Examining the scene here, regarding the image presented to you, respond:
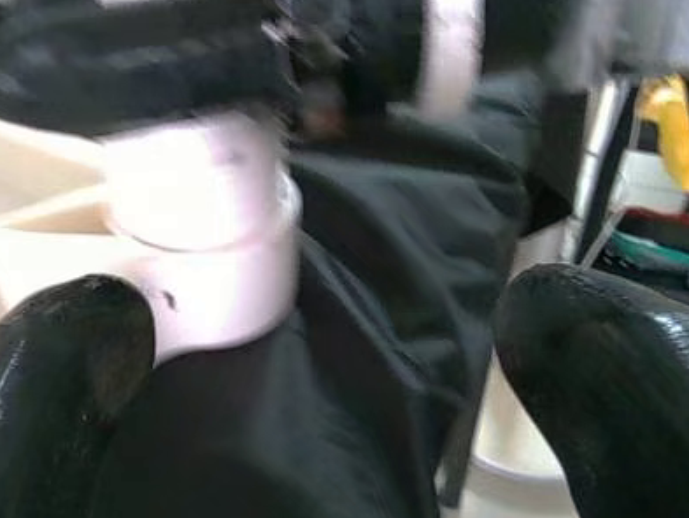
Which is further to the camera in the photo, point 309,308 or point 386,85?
point 309,308

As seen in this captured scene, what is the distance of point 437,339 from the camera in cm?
24.4

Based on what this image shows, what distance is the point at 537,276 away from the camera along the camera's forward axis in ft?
0.324

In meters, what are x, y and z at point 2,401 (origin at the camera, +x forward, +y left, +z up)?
(0.062, 0.031, -0.013)

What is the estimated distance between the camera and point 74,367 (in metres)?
0.073

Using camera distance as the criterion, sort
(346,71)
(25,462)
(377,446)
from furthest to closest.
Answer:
(377,446)
(346,71)
(25,462)

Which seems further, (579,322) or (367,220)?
(367,220)

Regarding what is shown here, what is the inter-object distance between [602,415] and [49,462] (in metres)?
0.056

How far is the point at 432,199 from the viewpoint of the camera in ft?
0.955

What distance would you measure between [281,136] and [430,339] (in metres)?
0.091

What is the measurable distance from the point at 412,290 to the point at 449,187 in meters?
0.064

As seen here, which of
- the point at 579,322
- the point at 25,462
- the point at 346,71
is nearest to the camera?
the point at 25,462

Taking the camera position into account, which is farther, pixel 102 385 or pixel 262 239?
pixel 262 239

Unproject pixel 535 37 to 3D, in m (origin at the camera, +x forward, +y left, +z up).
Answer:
(0.167, -0.043, 0.050)

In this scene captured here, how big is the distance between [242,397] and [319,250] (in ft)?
0.239

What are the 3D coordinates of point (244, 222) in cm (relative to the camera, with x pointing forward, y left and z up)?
(20.1, 2.8, 1.0)

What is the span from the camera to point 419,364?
0.235m

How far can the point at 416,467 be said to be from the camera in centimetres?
20.0

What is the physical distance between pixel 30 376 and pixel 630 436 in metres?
0.059

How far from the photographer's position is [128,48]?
133mm

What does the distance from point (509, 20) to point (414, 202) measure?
13.0 cm

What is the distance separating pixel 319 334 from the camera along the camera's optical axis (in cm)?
23.9

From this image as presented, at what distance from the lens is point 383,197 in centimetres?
28.2
